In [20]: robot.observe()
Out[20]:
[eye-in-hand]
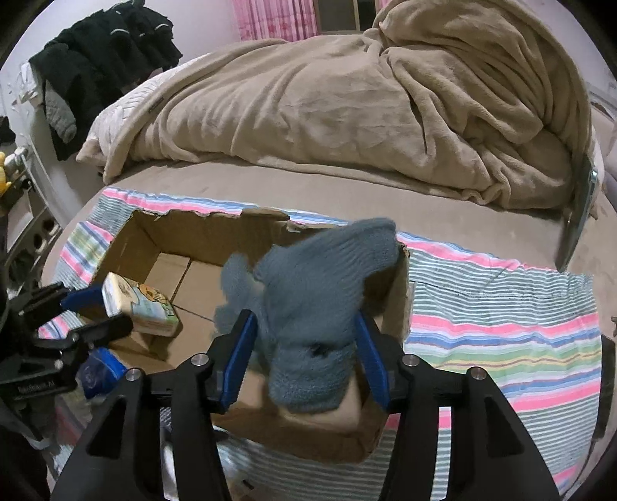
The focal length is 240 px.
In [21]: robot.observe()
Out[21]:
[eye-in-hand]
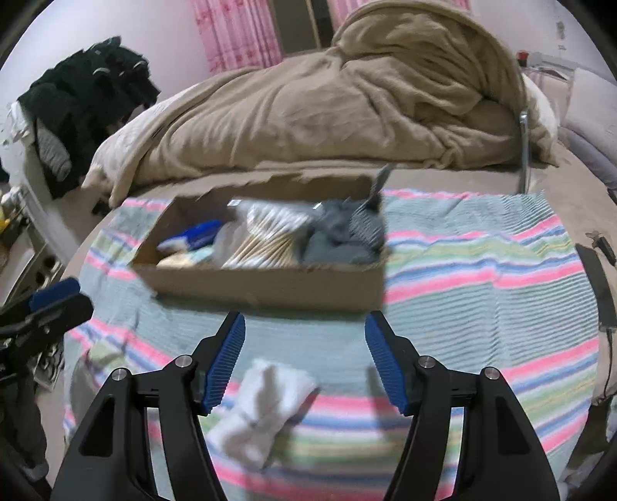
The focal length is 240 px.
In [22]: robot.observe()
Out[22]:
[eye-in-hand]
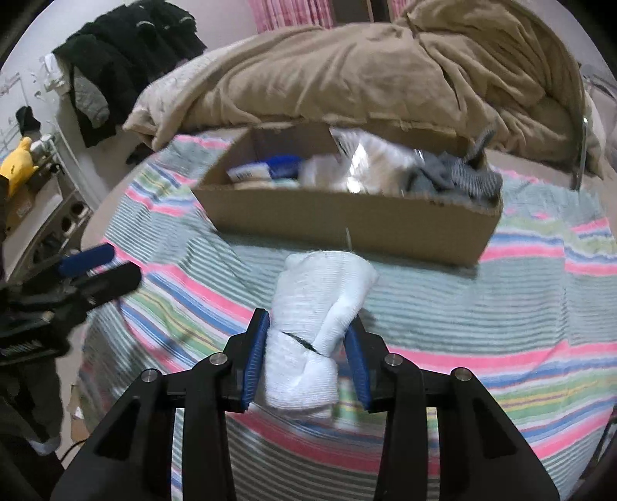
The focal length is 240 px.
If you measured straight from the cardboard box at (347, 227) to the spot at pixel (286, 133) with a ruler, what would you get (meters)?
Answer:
about 0.152 m
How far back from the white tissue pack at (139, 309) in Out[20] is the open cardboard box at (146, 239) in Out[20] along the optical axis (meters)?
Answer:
about 0.069 m
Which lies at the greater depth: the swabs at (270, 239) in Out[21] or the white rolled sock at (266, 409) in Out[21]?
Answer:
the swabs
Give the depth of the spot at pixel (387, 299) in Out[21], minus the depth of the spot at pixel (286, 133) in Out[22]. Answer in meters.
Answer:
-0.053 m
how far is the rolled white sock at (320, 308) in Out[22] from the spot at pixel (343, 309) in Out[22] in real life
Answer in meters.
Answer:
about 0.011 m
